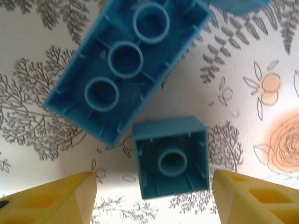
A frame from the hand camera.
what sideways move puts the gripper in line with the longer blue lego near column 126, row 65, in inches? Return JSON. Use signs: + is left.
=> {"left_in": 0.5}
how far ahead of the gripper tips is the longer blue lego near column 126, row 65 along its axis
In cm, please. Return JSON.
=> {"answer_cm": 1.2}
